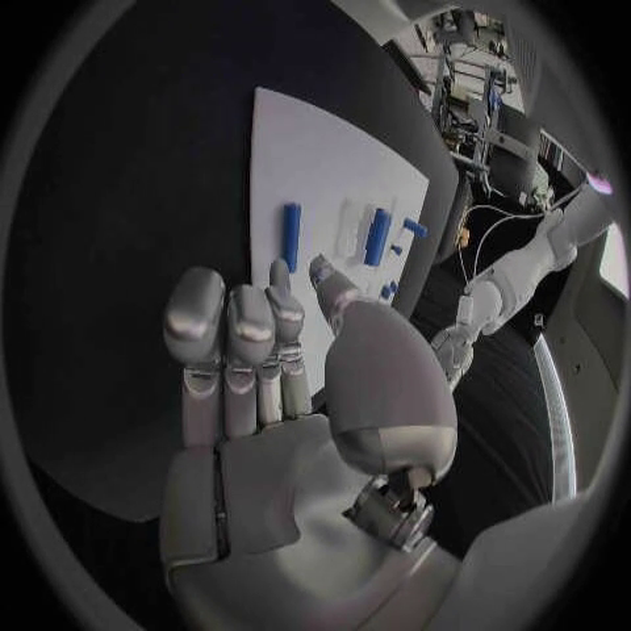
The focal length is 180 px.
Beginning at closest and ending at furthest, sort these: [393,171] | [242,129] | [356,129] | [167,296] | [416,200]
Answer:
[242,129] < [167,296] < [356,129] < [393,171] < [416,200]

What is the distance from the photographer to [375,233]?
203 mm

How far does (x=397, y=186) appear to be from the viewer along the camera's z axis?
8.78 inches

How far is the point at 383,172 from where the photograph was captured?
19.2 cm

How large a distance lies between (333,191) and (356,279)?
12.6cm

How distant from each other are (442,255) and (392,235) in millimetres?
1389

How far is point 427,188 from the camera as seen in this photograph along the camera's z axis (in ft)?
1.01

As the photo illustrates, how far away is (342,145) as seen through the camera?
14.1 centimetres

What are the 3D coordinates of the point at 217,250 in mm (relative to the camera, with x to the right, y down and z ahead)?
(-73, -41, 124)

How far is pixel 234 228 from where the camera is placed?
0.12 metres

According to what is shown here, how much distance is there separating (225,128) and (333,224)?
12.9 cm

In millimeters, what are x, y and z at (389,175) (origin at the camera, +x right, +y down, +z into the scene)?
(110, -154, 201)

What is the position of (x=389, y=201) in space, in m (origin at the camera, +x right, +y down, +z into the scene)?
(0.118, -0.134, 0.227)

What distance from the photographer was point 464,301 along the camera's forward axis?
1.062 ft

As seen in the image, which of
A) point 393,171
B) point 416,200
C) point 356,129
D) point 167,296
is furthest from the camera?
point 416,200

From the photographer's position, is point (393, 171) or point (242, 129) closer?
point (242, 129)

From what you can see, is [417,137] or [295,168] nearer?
[295,168]

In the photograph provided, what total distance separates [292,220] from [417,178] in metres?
0.28

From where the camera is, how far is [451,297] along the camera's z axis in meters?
1.73

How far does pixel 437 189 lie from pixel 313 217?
0.42 m

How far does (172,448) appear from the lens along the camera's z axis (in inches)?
6.90
